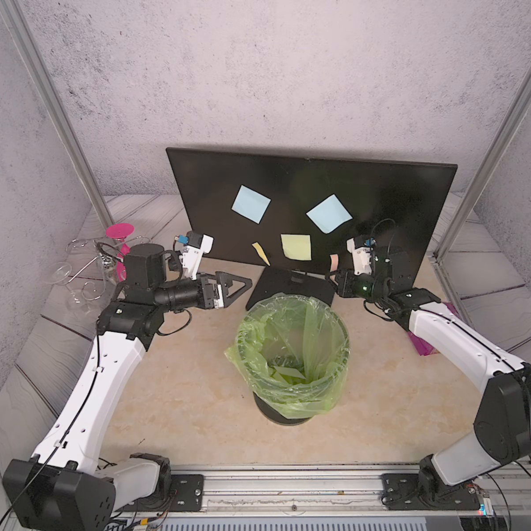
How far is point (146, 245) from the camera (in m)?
0.576
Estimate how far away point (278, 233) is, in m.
0.862
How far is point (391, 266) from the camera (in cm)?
65.3
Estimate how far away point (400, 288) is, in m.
0.667
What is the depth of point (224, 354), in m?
0.724
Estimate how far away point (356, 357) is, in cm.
97.3
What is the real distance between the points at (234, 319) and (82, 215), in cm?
62.8
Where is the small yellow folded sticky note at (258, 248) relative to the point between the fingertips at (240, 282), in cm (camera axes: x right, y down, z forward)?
3.1, -9.1, 23.3
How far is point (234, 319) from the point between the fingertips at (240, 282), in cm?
9.6
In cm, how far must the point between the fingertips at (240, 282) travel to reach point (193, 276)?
11.0
